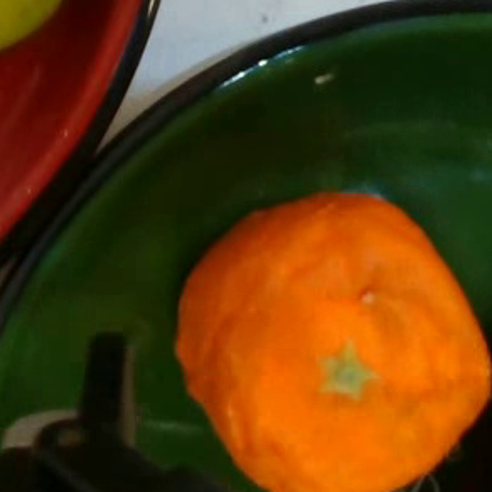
Query: Would pulling the orange at [334, 347] to the left bring it closer to the centre of the photo?
1. yes 2. no
Result: 1. yes
Query: To reach the orange at [334, 347] from the image centre, should the gripper move towards or away from the image's right edge?
1. away from 2. towards
Result: 2. towards
